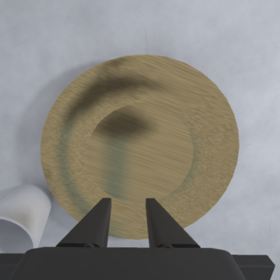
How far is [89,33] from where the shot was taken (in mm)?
187

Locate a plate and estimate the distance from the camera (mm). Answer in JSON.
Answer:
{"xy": [140, 143], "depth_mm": 227}

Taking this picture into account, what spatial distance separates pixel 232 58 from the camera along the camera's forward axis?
211 mm

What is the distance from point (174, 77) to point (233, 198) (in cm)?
19.7

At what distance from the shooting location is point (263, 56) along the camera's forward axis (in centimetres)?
21.4

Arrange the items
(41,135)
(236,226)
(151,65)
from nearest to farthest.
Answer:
(151,65) → (41,135) → (236,226)

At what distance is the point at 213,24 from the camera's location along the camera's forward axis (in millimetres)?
198

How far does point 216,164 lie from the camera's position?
237 millimetres

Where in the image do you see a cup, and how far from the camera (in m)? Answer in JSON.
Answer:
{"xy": [6, 233], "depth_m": 0.205}

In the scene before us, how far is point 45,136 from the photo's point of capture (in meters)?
0.198

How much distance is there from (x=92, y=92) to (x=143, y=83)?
57mm

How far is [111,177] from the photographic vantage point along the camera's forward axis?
0.237 meters

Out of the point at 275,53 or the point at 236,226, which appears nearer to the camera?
the point at 275,53

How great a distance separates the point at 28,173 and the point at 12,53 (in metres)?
0.145

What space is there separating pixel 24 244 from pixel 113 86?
211mm

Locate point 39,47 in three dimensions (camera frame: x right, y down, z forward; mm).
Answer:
(-108, -100, 186)

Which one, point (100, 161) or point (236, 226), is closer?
point (100, 161)

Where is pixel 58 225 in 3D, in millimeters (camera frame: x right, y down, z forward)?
(-121, 127, 257)

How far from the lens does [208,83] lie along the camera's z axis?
199 millimetres
